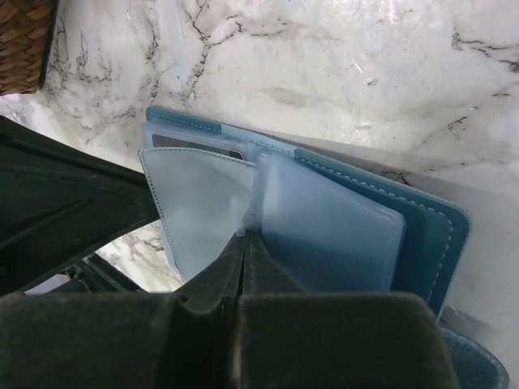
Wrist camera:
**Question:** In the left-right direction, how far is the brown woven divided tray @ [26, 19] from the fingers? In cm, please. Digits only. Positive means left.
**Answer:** 14.0

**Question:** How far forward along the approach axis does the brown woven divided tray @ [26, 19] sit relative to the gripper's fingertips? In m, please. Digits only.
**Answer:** 0.131

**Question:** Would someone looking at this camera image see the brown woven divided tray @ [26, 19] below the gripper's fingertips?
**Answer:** no

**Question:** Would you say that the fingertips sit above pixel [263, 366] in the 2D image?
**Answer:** yes

